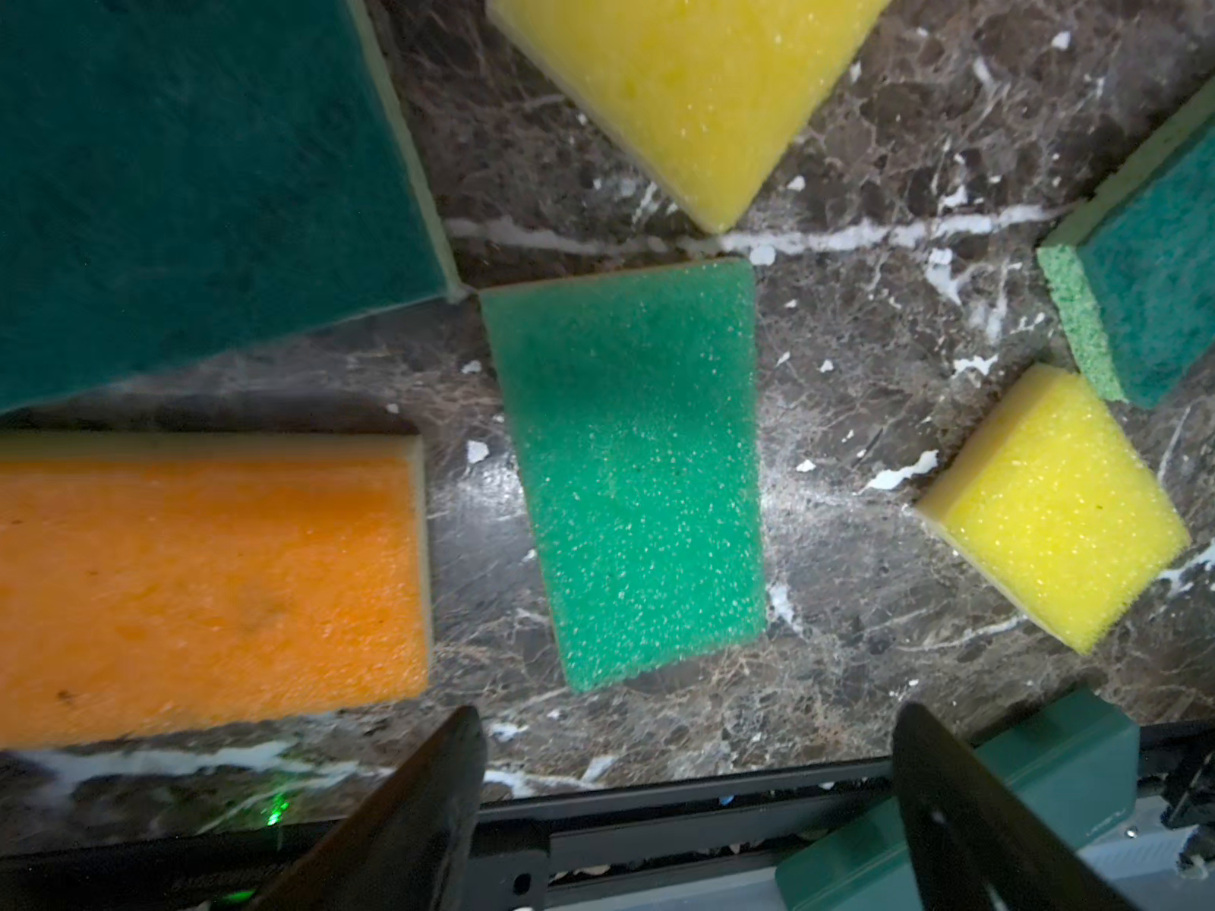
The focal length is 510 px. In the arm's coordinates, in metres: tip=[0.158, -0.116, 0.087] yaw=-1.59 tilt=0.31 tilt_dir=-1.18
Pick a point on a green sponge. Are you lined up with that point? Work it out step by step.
Green sponge: at (620, 355)
Spot straight below the gripper: (617, 549)
Offset right in the picture ≈ 0.003 m
Offset up in the picture ≈ 0.054 m
Picture right, in the arm's axes = (cos(yaw), sin(yaw)) = (cos(-1.59), sin(-1.59)) = (-0.019, -1.000)
Picture up, in the arm's axes = (-sin(yaw), cos(yaw)) = (1.000, -0.019)
Move = offset right · picture right + offset up · picture up = 0.003 · (-0.019, -1.000) + 0.054 · (1.000, -0.019) = (0.054, -0.004) m
Goal = tip + move = (0.158, -0.116) + (0.054, -0.004) = (0.212, -0.120) m
Length of the move = √(0.054² + (-0.004)²) = 0.054 m
Lined up (within 0.02 m)? 0.054 ≥ 0.02, so no
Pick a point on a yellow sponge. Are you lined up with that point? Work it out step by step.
Yellow sponge: at (1050, 504)
Spot straight below the gripper: (617, 549)
Offset right in the picture ≈ 0.164 m
Offset up in the picture ≈ -0.007 m (measured parallel to the ground, though from here the point appears above the landing spot)
Picture right, in the arm's axes = (cos(yaw), sin(yaw)) = (cos(-1.59), sin(-1.59)) = (-0.019, -1.000)
Picture up, in the arm's axes = (-sin(yaw), cos(yaw)) = (1.000, -0.019)
Move = offset right · picture right + offset up · picture up = 0.164 · (-0.019, -1.000) + (-0.007) · (1.000, -0.019) = (-0.010, -0.164) m
Goal = tip + move = (0.158, -0.116) + (-0.010, -0.164) = (0.148, -0.280) m
Length of the move = √((-0.010)² + (-0.164)²) = 0.164 m
Lined up (within 0.02 m)? 0.164 ≥ 0.02, so no
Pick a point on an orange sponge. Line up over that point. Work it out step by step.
Orange sponge: at (200, 574)
Spot straight below the gripper: (617, 549)
Offset right in the picture ≈ -0.098 m
Offset up in the picture ≈ 0.010 m (measured parallel to the ground, though from here the point appears below the landing spot)
Picture right, in the arm's axes = (cos(yaw), sin(yaw)) = (cos(-1.59), sin(-1.59)) = (-0.019, -1.000)
Picture up, in the arm's axes = (-sin(yaw), cos(yaw)) = (1.000, -0.019)
Move = offset right · picture right + offset up · picture up = -0.098 · (-0.019, -1.000) + 0.010 · (1.000, -0.019) = (0.012, 0.098) m
Goal = tip + move = (0.158, -0.116) + (0.012, 0.098) = (0.170, -0.018) m
Length of the move = √(0.012² + 0.098²) = 0.099 m
Lined up before the move (within 0.02 m)? 0.099 ≥ 0.02, so no
